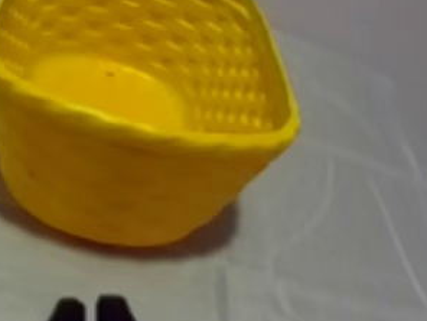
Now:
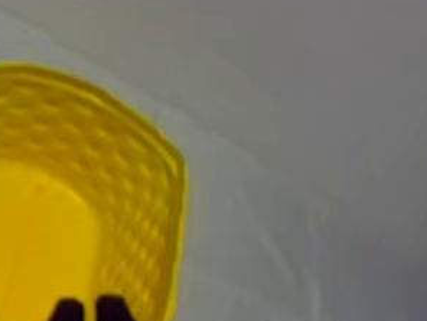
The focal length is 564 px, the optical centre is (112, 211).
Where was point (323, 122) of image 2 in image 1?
out of view
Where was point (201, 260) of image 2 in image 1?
hidden
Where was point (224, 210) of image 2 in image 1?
[294, 84]
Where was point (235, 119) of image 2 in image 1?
[278, 5]
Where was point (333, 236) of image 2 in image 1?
[404, 102]
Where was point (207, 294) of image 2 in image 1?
[306, 154]
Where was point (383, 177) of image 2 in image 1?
out of view
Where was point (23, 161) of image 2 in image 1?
[86, 51]
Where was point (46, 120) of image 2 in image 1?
out of view
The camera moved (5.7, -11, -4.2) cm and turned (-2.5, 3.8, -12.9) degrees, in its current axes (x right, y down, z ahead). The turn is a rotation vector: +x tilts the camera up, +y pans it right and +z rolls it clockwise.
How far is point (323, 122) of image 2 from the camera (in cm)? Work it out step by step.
Match in image 1: out of view, so can't triangulate
Depth ≈ 61.5 cm
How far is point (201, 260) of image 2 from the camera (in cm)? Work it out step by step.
Match in image 1: hidden, so can't triangulate
Depth ≈ 52.9 cm
